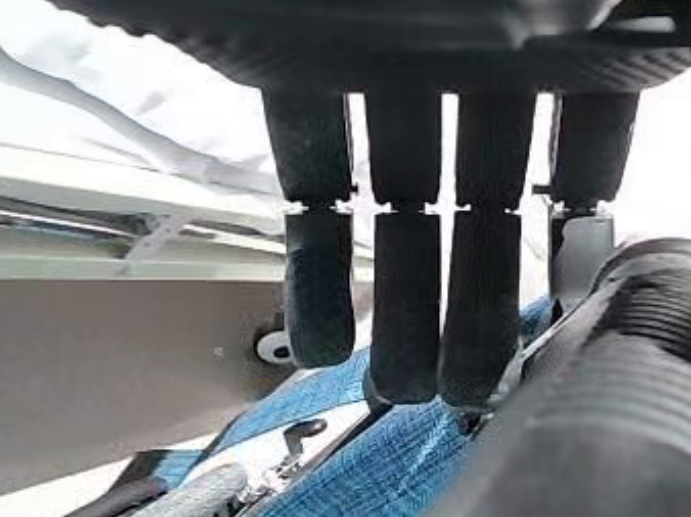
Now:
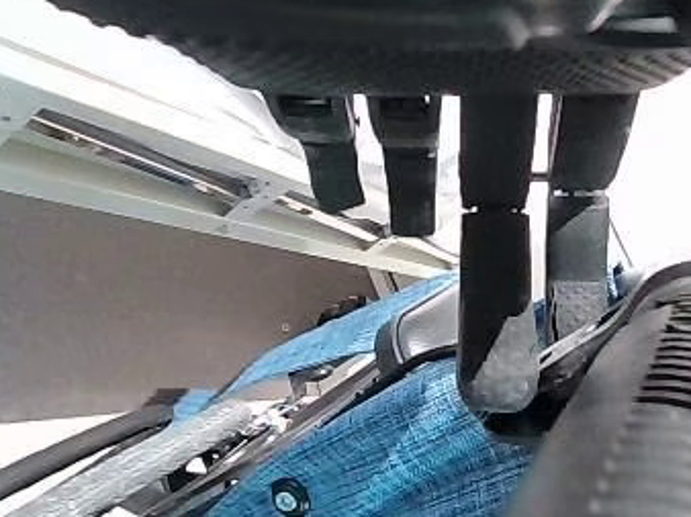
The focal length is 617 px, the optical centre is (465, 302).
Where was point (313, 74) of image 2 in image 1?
on the gripper
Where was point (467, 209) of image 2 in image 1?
on the gripper
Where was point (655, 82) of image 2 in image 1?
on the gripper
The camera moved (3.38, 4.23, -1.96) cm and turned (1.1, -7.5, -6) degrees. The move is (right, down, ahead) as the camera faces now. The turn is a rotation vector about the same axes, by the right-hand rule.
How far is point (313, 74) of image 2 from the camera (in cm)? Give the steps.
In image 1: it moves with the camera, so can't triangulate
Depth ≈ 7.4 cm
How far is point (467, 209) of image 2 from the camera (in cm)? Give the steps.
In image 1: it moves with the camera, so can't triangulate
Depth ≈ 12.8 cm
